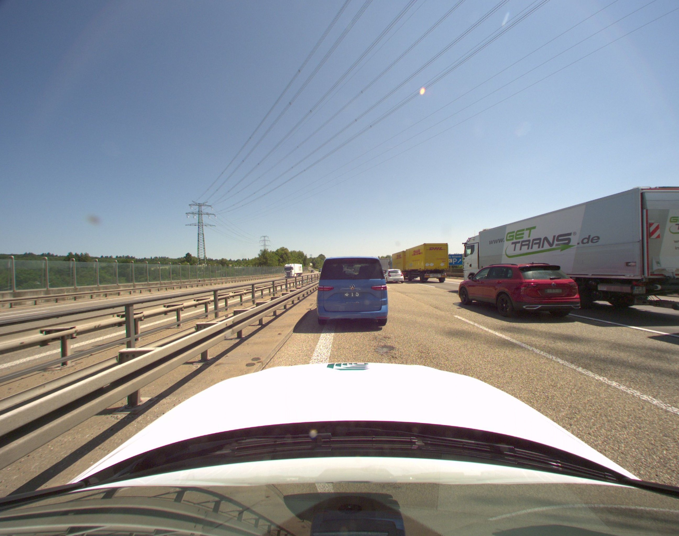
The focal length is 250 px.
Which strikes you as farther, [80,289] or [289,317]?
[80,289]

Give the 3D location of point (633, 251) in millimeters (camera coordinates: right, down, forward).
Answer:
(8022, -421, 7056)

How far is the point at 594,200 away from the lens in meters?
8.17

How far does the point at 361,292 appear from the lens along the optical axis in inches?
253

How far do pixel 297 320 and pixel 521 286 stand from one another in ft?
21.1

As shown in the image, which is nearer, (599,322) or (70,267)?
(599,322)

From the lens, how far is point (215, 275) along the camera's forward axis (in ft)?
151

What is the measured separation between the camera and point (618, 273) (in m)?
7.47

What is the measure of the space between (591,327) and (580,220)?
14.4 feet

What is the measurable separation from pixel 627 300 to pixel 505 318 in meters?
4.62

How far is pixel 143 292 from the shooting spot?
29457 millimetres

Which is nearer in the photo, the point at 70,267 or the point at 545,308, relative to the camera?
the point at 545,308

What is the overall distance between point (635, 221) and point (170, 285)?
39629 mm

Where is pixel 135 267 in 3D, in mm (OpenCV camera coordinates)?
(-23414, 61, 28492)

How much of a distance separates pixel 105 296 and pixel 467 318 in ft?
105

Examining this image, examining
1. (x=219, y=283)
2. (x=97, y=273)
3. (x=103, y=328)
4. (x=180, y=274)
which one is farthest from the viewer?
(x=219, y=283)

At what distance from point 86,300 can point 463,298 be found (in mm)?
29111

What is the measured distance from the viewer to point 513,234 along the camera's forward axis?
39.6 ft

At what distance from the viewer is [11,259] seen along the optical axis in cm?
1824

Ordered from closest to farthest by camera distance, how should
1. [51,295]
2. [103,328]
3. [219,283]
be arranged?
1. [103,328]
2. [51,295]
3. [219,283]

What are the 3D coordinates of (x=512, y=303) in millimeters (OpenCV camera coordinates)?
(4937, 1086, 7474)

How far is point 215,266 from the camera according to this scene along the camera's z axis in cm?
4621

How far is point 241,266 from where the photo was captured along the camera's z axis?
58.2 m
